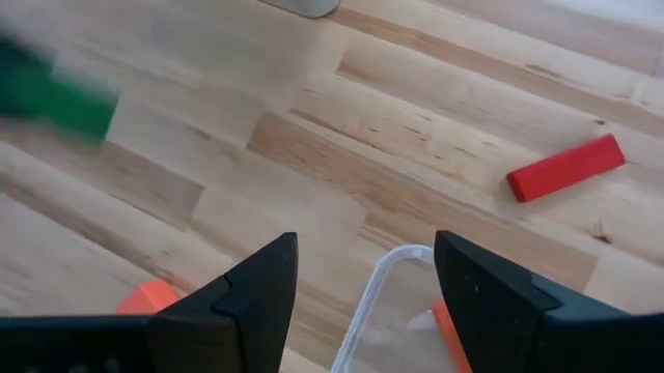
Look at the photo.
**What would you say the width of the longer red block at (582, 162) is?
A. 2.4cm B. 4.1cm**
A.

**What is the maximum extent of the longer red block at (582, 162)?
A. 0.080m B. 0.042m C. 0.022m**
A.

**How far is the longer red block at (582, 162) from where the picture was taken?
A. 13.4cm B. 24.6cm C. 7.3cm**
B.

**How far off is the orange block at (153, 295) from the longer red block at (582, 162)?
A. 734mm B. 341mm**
B.

